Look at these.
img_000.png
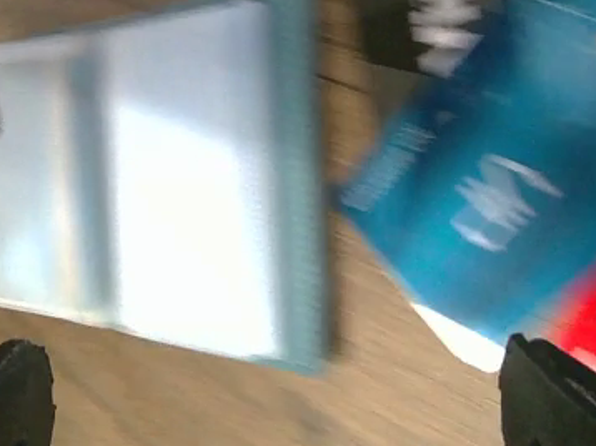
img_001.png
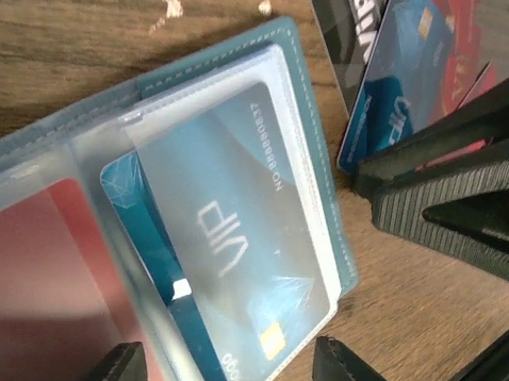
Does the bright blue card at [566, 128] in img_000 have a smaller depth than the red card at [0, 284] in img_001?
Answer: No
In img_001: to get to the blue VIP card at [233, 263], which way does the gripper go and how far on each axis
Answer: 1 millimetre right; 9 millimetres up; 29 millimetres forward
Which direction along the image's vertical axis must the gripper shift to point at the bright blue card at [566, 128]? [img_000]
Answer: Up
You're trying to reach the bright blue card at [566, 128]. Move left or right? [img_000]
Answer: Right
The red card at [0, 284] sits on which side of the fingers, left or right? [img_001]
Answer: Left
